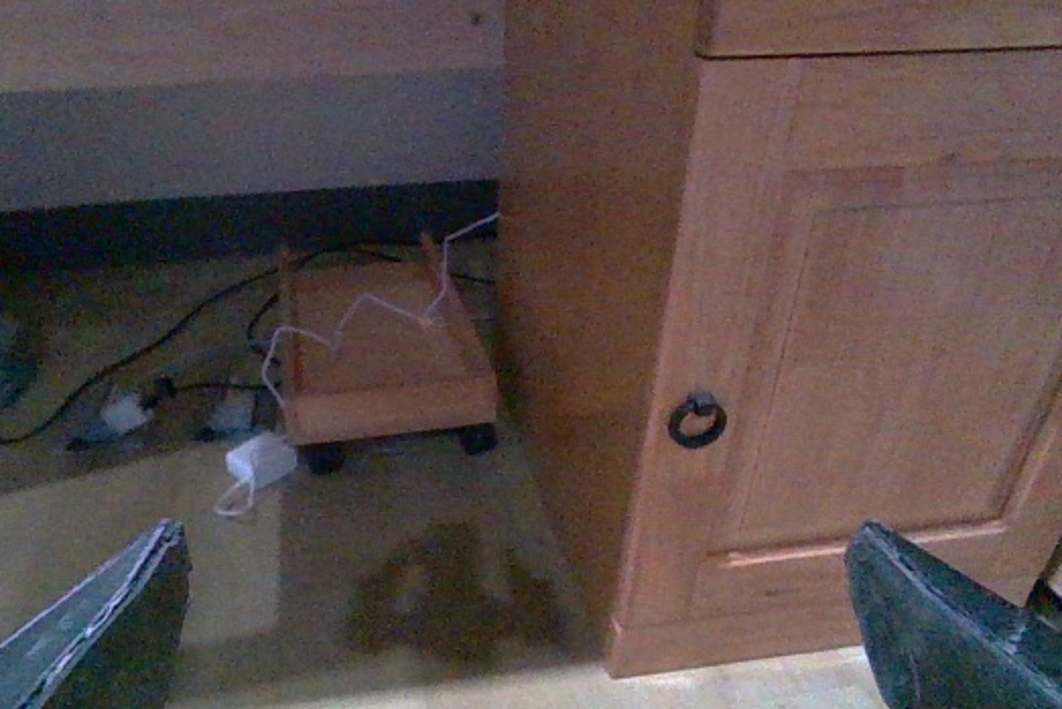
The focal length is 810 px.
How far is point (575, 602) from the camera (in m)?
0.78
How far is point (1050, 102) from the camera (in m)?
0.47
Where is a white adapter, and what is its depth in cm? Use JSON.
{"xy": [260, 462], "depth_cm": 92.5}
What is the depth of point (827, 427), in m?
0.60
